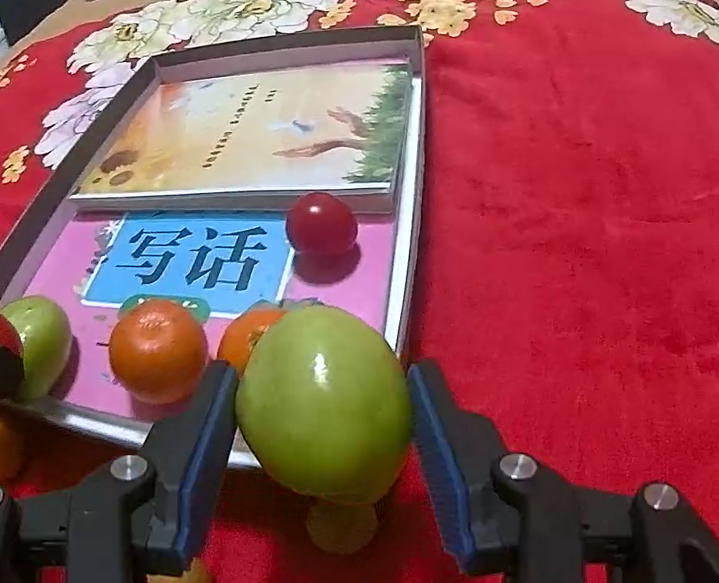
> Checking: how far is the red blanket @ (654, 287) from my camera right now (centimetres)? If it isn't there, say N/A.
From the viewpoint of this photo, the red blanket @ (654, 287) is 19.0 centimeters away.
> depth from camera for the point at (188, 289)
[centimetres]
The point at (188, 289) appears at a camera distance of 23.0 centimeters.
